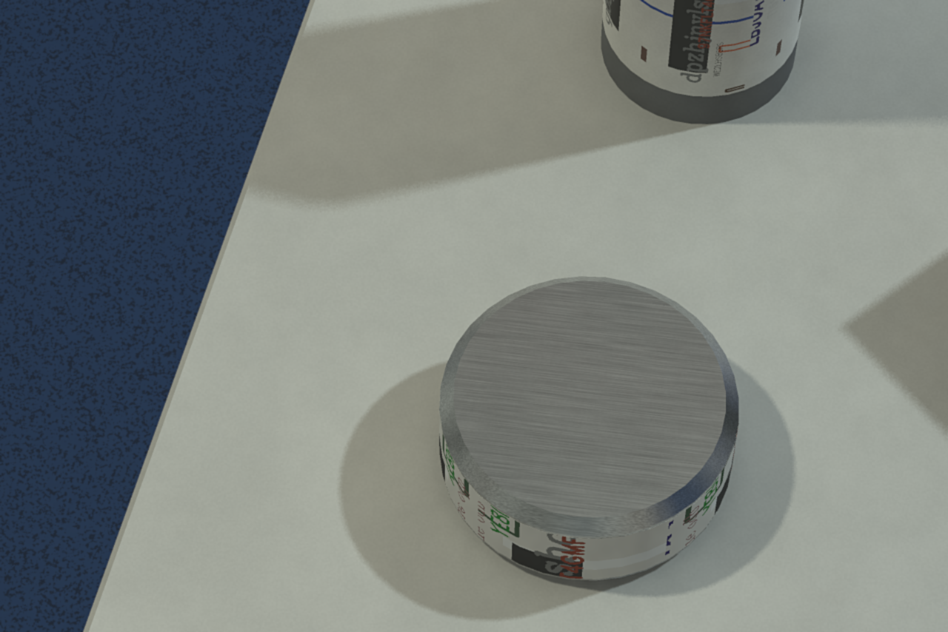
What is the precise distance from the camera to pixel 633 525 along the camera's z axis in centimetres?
87.4

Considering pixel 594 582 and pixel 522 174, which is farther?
pixel 522 174

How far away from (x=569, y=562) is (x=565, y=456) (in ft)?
0.099

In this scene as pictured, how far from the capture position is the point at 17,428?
6.244 feet

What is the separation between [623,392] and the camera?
89.3 cm

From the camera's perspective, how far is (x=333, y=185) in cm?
97.1

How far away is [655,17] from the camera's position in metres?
0.944

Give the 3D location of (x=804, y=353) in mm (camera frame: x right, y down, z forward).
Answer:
(98, 11, 941)

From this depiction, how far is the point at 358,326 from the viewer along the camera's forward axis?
945mm

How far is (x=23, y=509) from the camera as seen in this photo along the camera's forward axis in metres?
1.874

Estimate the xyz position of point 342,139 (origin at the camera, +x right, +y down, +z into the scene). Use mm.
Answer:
(-41, -55, 980)

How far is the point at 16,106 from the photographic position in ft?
6.645

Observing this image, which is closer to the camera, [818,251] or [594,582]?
[594,582]

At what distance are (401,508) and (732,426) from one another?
0.099 meters

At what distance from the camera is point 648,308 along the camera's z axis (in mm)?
907

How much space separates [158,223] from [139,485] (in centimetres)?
107.2

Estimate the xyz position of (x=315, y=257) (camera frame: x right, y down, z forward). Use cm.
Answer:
(-4.8, -1.8, 95.7)

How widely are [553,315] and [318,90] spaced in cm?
13.1

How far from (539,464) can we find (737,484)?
6.9 cm

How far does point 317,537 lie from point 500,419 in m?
0.066
